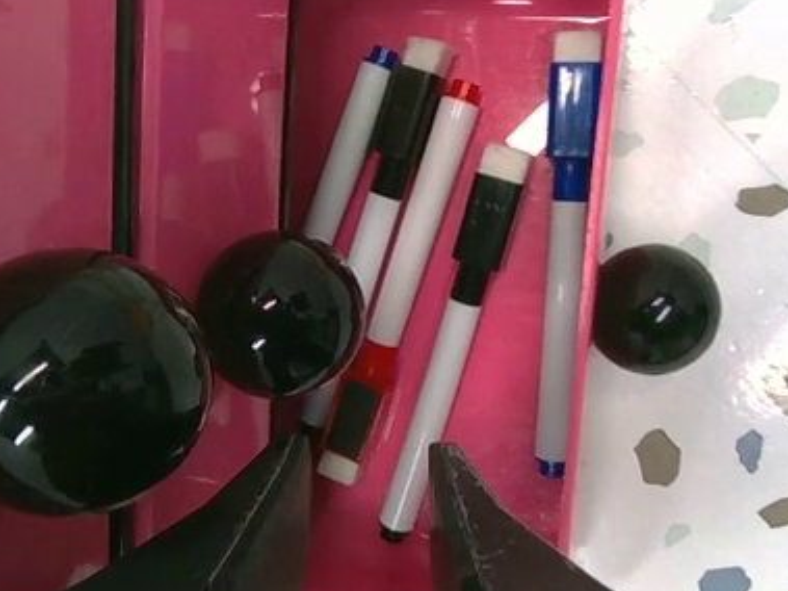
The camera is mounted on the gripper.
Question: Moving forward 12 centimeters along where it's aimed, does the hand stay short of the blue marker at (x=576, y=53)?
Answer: No.

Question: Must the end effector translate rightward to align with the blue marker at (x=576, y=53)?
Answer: Yes.

